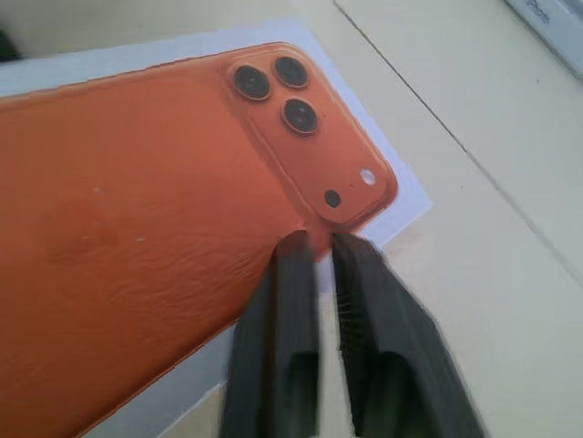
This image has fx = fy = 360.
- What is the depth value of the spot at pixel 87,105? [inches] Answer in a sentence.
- The estimated depth of the spot at pixel 87,105 from the camera is 4 in.
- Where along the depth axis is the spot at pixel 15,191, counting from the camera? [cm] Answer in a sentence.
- The estimated depth of the spot at pixel 15,191 from the camera is 8 cm.
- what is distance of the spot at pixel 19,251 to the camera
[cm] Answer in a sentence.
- Looking through the camera, the spot at pixel 19,251 is about 8 cm away.
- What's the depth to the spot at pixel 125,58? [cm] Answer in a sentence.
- From where the picture was taken, the spot at pixel 125,58 is about 11 cm away.
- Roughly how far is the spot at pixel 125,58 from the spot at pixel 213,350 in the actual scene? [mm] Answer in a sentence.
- The estimated distance from the spot at pixel 213,350 to the spot at pixel 125,58 is 88 mm.
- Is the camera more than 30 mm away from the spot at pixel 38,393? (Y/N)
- Y
